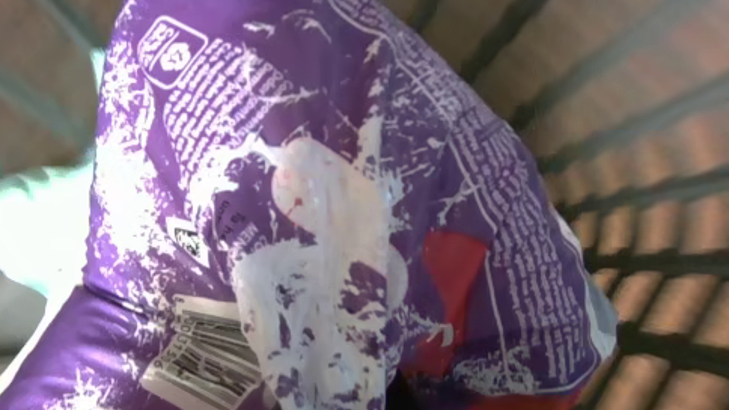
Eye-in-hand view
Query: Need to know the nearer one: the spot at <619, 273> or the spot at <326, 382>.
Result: spot at <326, 382>
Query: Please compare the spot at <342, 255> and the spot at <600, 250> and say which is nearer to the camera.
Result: spot at <342, 255>
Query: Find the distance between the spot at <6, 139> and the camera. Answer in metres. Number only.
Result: 0.192
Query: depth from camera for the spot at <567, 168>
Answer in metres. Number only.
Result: 0.255
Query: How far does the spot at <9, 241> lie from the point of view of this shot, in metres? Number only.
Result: 0.212
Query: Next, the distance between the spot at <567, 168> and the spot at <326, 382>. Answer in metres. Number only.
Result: 0.219
